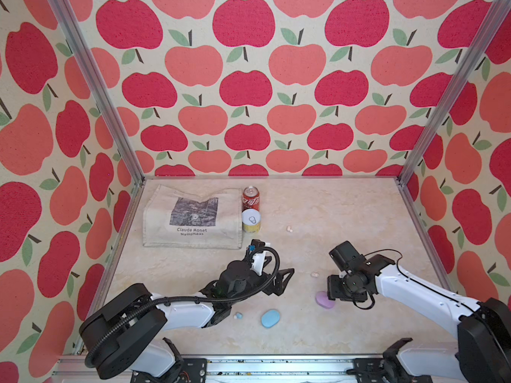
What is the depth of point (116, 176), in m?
1.107
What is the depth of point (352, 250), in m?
0.707
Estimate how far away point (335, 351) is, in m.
0.791
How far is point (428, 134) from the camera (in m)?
1.077
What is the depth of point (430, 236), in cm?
108.9
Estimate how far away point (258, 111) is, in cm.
104.4
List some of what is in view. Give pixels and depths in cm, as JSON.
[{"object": "red cola can", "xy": [251, 194], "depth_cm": 104.3}, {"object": "blue earbud charging case", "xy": [270, 317], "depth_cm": 83.6}, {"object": "yellow tin can", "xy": [250, 218], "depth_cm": 102.4}]
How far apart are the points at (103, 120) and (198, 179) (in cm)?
43.1
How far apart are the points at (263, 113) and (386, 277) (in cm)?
73.1
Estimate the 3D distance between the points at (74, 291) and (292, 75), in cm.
98.6
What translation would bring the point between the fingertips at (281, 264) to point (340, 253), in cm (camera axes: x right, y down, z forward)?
14.2, -5.6, -11.7
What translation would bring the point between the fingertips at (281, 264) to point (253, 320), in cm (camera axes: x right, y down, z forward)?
-8.4, 17.4, 1.8
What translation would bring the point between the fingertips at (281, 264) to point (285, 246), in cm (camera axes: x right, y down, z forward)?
3.3, -2.6, 19.3
